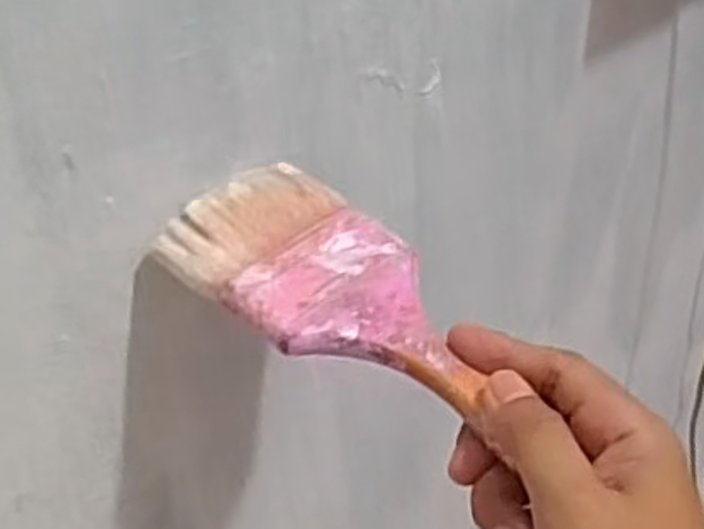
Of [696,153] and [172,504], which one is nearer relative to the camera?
[172,504]

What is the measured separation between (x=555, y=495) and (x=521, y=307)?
342 millimetres

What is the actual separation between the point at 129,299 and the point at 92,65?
10.1 centimetres

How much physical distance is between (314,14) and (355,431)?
0.794 feet

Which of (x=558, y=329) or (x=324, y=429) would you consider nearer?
(x=324, y=429)

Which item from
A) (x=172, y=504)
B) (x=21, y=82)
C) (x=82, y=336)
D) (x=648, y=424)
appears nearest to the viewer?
(x=648, y=424)

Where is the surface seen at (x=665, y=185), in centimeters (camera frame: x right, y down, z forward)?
(23.8, -6.0, 71.7)

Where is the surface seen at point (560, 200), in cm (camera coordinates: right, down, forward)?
(13.5, -4.1, 62.0)

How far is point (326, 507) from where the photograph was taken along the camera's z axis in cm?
58.3

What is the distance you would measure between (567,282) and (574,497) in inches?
14.97

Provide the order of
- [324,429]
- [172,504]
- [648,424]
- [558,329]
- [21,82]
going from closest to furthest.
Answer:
1. [648,424]
2. [21,82]
3. [172,504]
4. [324,429]
5. [558,329]

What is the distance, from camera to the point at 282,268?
0.395m

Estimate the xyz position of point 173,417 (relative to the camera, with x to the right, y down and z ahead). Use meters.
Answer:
(-0.081, 0.071, 0.470)

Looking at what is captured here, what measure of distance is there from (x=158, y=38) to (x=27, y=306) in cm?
11.3

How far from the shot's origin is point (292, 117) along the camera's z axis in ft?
1.453

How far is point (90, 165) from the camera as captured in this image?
387 mm

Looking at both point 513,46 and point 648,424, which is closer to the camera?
point 648,424

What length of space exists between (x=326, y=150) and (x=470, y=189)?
0.391 ft

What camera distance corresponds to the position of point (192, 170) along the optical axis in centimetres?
41.7

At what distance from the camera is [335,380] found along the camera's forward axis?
1.741 feet

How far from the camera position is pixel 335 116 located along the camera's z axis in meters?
0.459

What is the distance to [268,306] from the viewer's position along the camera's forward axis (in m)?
0.381

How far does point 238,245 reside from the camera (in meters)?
0.403
